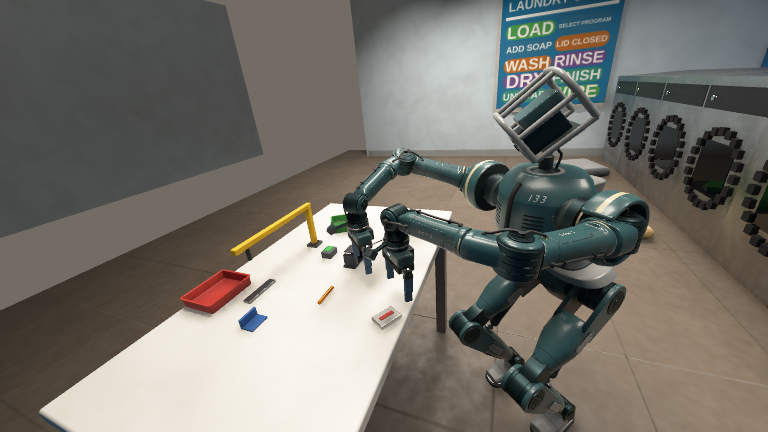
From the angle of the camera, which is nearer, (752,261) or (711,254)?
(752,261)

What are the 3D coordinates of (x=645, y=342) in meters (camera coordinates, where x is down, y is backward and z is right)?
(0.655, -1.506, 1.354)

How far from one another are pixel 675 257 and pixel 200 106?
297.72 inches

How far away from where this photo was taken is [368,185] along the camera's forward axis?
2.995 feet

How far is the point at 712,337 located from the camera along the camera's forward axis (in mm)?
1498

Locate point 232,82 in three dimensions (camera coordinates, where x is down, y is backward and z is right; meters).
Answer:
(-3.070, -6.690, -3.484)

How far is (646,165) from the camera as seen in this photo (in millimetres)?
3149

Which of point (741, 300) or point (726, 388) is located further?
point (741, 300)

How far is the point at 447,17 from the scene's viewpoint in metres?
4.780

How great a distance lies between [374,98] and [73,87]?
4.632 m

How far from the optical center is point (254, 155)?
7.431 meters

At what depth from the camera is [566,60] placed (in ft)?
14.462

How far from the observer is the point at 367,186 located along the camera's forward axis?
90.8 centimetres

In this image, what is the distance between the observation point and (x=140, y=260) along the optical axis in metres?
2.831

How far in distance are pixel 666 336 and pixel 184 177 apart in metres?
7.116

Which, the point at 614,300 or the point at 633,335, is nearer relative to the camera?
the point at 614,300

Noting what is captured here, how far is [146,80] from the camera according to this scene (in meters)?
5.105

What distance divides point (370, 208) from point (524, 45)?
4.548 meters

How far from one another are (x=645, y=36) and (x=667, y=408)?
497.3cm

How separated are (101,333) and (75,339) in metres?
0.146

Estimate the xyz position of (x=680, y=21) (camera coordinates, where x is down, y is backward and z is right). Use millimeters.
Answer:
(-2577, -3854, 3928)

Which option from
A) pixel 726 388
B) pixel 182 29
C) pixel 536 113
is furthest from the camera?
pixel 182 29

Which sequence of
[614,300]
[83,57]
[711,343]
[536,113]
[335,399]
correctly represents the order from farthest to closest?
[83,57] > [711,343] > [614,300] > [536,113] > [335,399]
